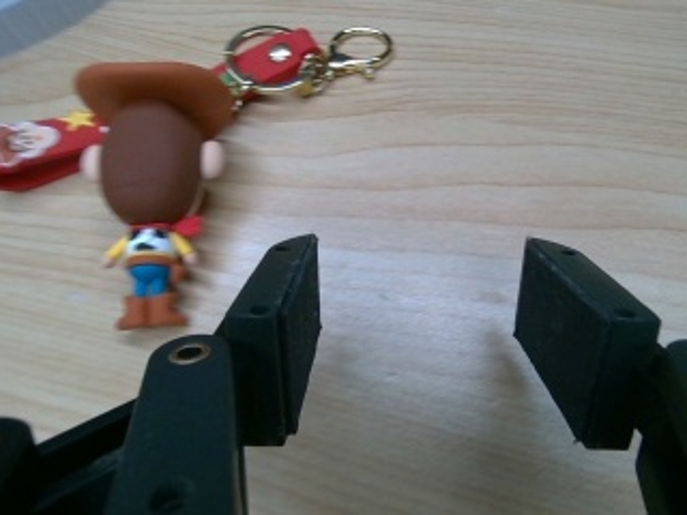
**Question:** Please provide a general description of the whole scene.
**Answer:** A toy cowboy figure keychain with a red strap and gold-coloured metal fittings lies on a light wood-grain surface. Two black gripper fingers extend into the view from the lower edge, with nothing held between them.

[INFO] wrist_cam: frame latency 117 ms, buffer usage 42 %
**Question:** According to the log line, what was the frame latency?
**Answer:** 117 ms

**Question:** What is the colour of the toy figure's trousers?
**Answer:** The toy figure's trousers are blue.

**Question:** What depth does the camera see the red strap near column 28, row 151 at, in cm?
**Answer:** 14.6

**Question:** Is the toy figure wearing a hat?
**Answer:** Yes, it is.

